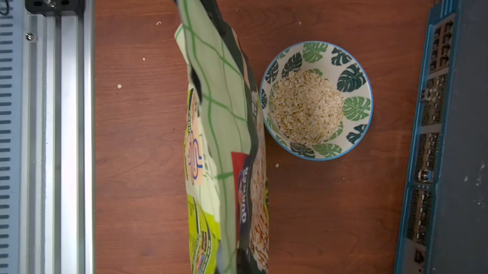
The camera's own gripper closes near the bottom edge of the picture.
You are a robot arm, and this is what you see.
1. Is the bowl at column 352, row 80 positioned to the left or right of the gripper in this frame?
right
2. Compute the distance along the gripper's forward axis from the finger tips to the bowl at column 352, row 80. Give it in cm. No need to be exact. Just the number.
19
